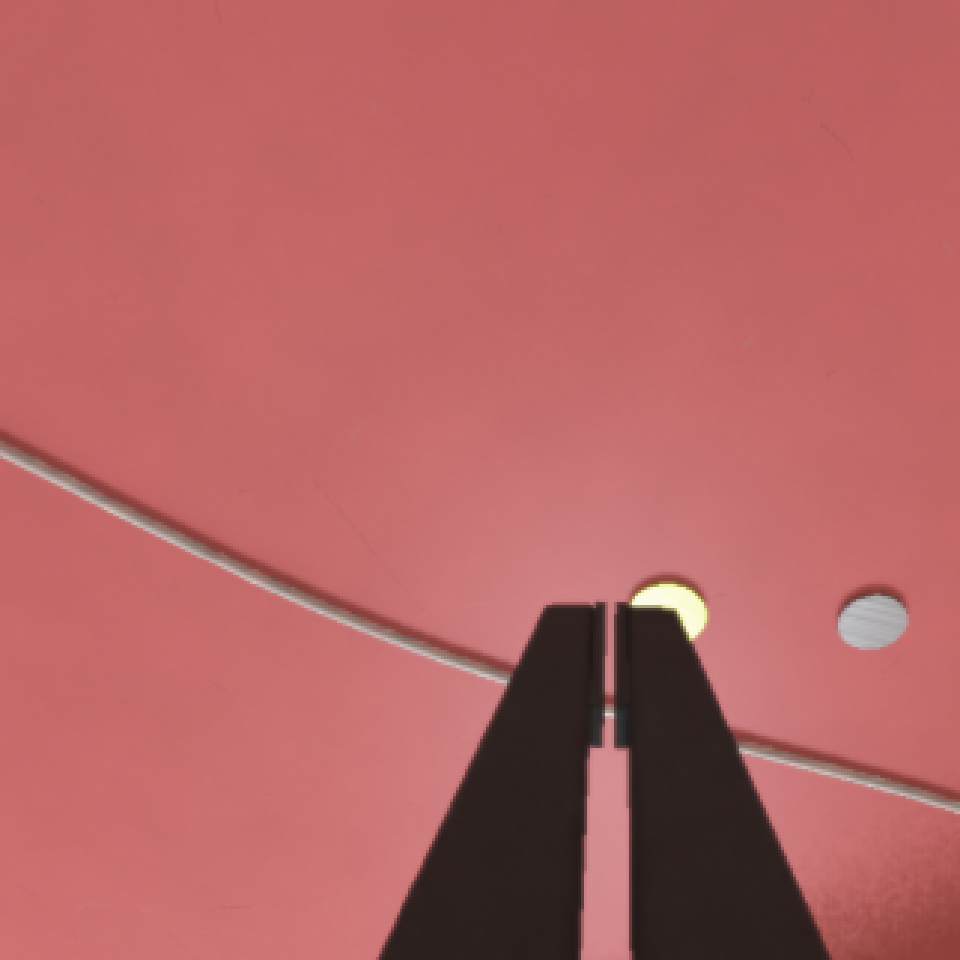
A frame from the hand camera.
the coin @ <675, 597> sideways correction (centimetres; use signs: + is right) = 1.7
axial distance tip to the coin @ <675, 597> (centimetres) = 7.3
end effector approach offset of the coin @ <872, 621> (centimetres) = 7.2
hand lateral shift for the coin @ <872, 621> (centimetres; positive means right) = 6.8
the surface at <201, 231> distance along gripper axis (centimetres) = 8.0
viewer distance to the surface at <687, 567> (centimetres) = 18.1
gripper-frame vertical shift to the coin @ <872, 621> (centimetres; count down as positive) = 6.6
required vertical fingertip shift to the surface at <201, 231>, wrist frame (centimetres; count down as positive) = -3.1
